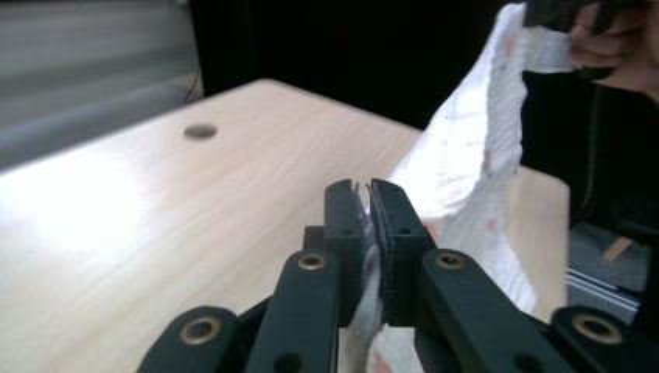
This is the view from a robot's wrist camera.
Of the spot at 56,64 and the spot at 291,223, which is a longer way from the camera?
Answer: the spot at 56,64
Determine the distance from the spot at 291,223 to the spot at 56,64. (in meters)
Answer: 1.263 m
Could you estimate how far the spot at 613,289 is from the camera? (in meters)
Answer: 1.192 m
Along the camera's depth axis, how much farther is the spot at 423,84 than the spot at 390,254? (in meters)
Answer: 0.892 m
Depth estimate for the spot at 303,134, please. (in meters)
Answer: 0.544 m
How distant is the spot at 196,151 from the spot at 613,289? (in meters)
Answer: 1.464 m
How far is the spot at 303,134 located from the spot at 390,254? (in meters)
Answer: 0.480 m
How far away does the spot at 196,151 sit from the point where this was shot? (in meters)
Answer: 0.473 m
